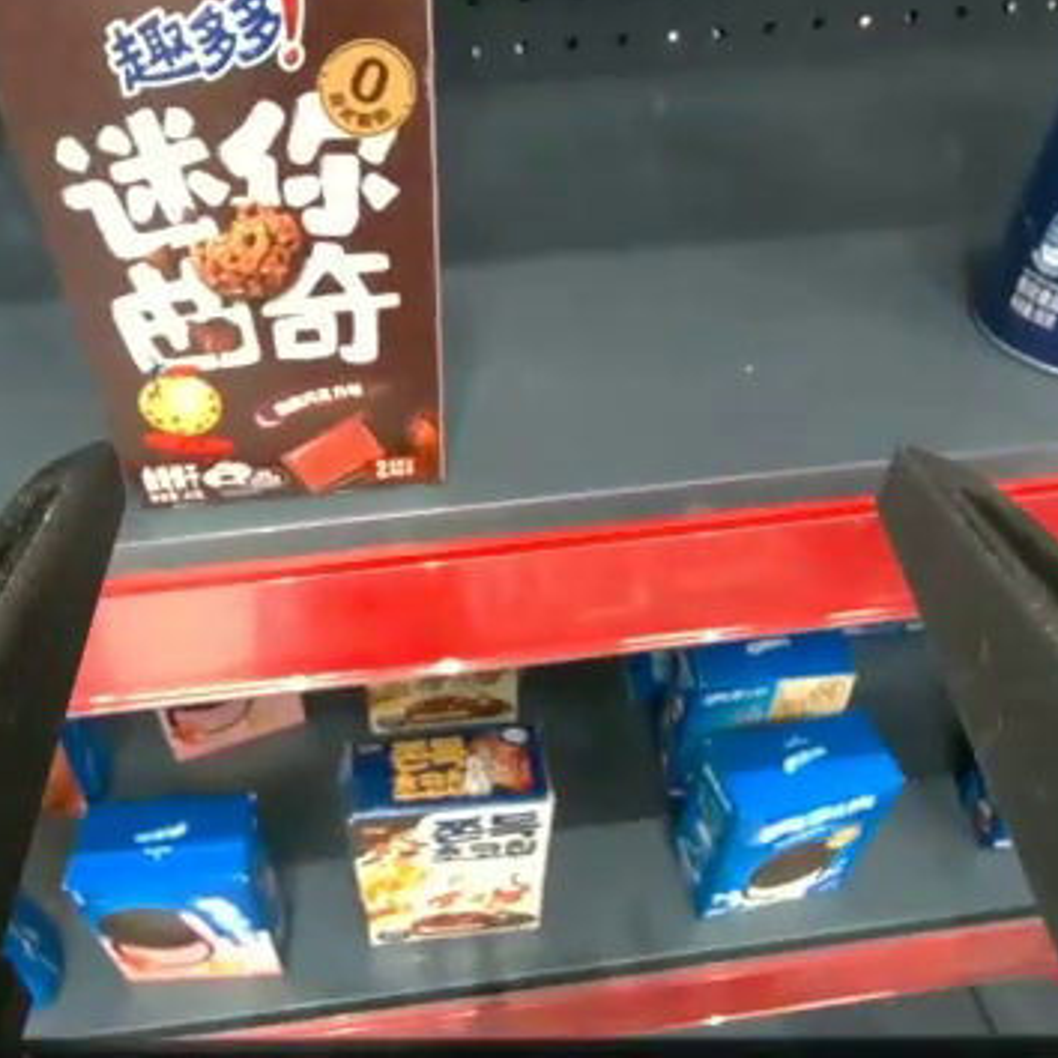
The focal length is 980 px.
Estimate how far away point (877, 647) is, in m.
0.712
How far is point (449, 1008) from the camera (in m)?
0.555
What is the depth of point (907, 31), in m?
0.471
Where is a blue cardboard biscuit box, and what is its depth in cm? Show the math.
Position in the image: (793, 787)
Endpoints: (679, 831), (902, 785)
Size in the image = √((902 - 679)² + (831 - 785)²) = 228 px
Actual size ≈ 12.4 cm
Depth = focal length · actual size / size in the image = 980 · 12.4 / 228 = 53.3 cm
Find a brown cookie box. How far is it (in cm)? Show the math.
Position in the image: (234, 180)
Endpoints: (48, 244), (434, 231)
Size in the image = √((434 - 48)² + (244 - 231)²) = 386 px
Actual size ≈ 8.9 cm
Depth = focal length · actual size / size in the image = 980 · 8.9 / 386 = 22.6 cm
